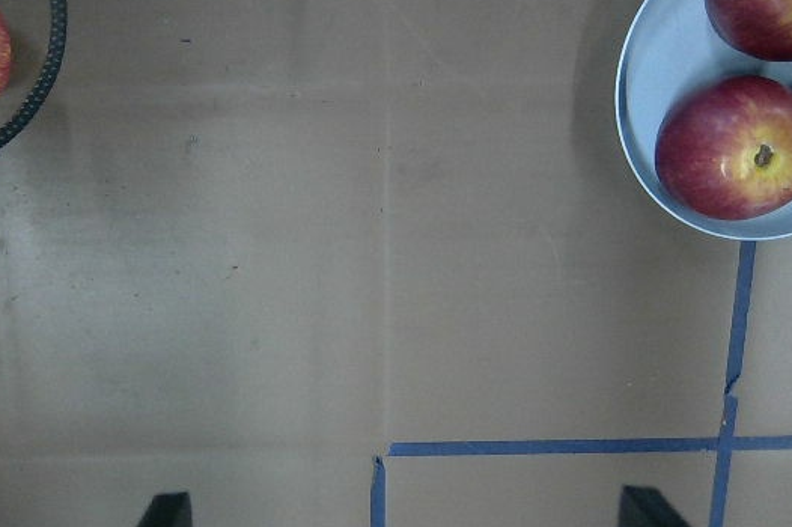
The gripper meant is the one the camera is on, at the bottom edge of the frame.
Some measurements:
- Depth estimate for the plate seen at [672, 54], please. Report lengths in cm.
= 41.4
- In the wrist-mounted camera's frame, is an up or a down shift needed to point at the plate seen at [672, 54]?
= up
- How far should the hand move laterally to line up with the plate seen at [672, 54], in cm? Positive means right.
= 17.9
